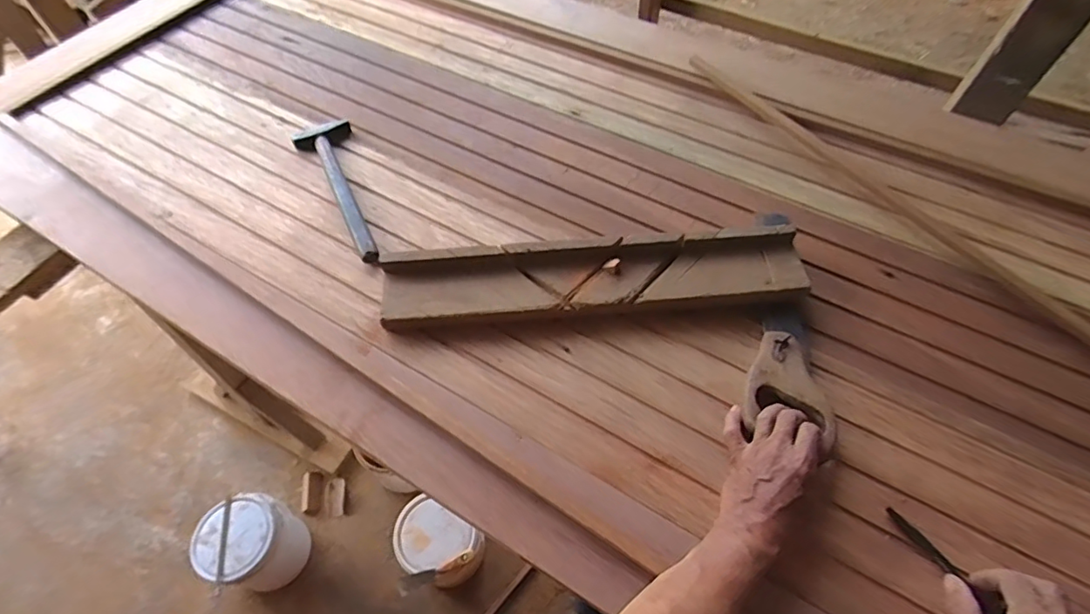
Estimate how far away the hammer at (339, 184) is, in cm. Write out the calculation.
Opposite edges: (332, 120), (364, 262)
Actual size across the line of sight ≈ 21.2 cm
Apparent size = sqrt((364 - 332)^2 + (262 - 120)^2) = 146 px
Focal length ≈ 540 px
Distance from the camera = focal length * actual size / apparent size = 540 * 21.2 / 146 = 78.4 cm
